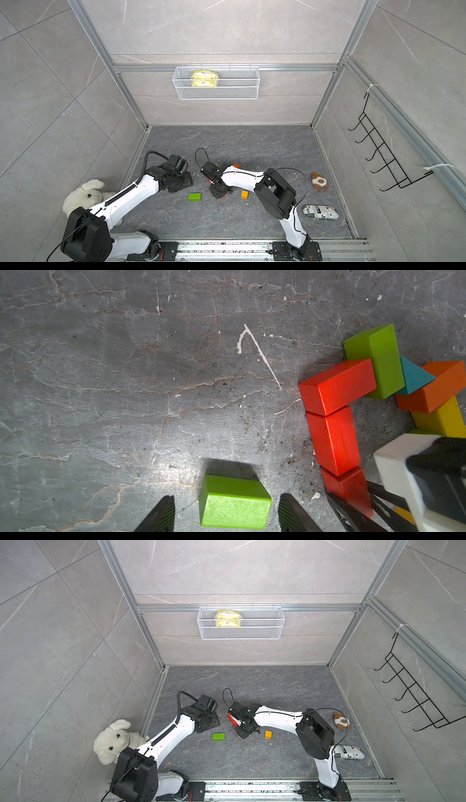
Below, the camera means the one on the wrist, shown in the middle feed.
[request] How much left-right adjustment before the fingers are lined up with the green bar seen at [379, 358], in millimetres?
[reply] My estimate is 141 mm to the right.
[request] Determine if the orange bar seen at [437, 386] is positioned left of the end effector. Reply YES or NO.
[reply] NO.
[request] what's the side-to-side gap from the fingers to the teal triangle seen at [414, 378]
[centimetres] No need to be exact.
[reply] Just about 19 cm to the right.
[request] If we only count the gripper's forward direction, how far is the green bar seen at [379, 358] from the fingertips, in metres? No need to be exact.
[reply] 0.11 m in the pointing direction.
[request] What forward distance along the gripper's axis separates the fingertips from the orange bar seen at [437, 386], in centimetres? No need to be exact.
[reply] 11 cm in the pointing direction.
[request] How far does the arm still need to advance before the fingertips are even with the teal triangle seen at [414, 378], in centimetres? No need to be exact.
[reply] 11 cm.
